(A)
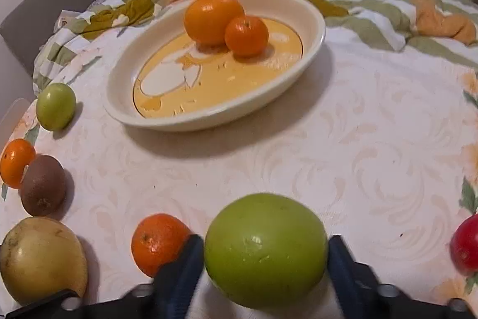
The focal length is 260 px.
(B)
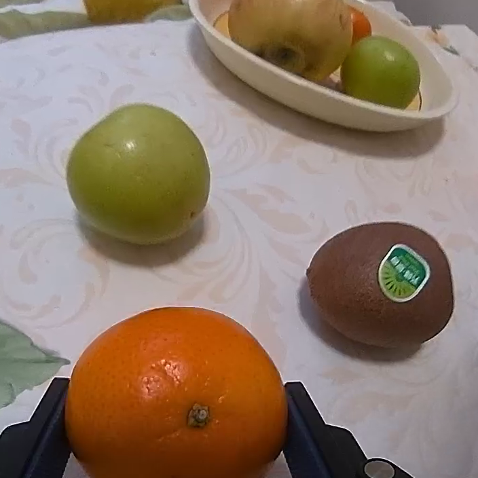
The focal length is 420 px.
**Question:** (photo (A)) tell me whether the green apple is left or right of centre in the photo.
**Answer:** left

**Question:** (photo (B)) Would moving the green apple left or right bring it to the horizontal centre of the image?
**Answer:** right

